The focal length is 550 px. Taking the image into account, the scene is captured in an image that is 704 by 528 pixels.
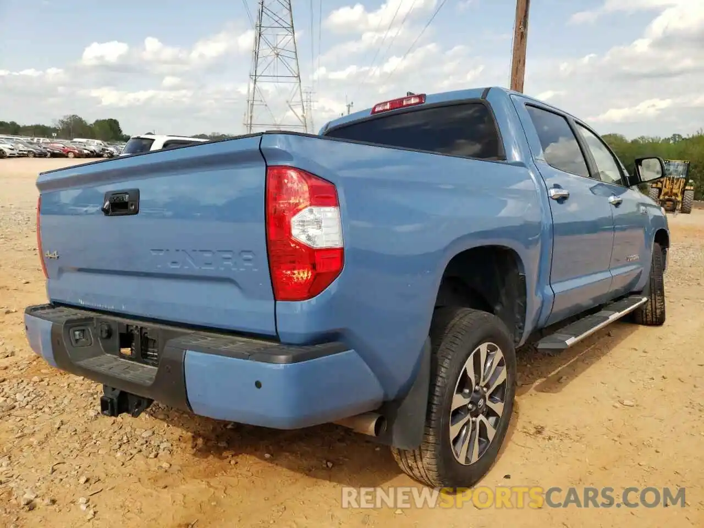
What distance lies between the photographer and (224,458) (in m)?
2.93

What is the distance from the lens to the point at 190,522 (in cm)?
240

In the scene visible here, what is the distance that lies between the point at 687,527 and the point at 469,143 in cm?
227

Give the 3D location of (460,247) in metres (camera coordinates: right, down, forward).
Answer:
(0.49, -0.07, 2.47)

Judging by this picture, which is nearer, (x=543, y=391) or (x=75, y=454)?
(x=75, y=454)

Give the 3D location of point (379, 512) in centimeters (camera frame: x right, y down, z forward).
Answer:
(13, 114, 252)

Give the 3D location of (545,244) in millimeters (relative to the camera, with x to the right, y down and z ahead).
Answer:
(1127, -113, 3205)

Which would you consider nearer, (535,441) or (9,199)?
(535,441)

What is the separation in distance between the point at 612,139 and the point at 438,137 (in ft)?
96.3

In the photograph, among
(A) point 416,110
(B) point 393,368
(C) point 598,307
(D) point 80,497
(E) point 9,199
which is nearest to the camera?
(B) point 393,368

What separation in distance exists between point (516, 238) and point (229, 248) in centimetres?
157

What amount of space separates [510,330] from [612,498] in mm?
958

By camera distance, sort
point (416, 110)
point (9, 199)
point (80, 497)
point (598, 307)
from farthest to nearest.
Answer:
point (9, 199) > point (598, 307) > point (416, 110) > point (80, 497)

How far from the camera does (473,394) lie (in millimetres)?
2633

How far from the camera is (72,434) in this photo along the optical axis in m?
3.18

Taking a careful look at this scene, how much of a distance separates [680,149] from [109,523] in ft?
139

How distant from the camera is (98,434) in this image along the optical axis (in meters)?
3.18

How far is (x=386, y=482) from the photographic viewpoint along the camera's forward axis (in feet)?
8.98

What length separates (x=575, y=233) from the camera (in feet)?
11.7

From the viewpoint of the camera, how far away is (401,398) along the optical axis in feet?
7.49

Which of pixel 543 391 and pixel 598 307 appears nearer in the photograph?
pixel 543 391

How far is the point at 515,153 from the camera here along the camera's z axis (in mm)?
3244

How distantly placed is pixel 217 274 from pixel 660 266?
16.7 feet
